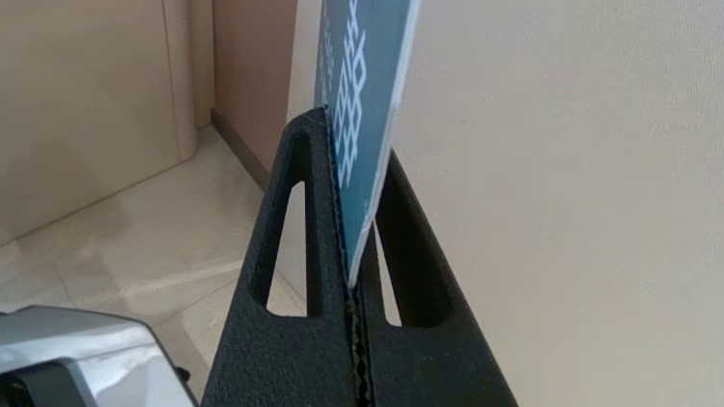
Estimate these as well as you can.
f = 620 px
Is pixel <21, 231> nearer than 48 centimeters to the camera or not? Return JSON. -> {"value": false}
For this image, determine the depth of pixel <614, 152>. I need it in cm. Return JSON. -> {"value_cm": 42.9}
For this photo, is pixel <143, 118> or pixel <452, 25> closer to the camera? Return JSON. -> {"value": "pixel <452, 25>"}
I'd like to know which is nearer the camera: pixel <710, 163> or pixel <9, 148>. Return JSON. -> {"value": "pixel <710, 163>"}
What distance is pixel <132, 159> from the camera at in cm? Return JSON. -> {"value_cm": 103.4}
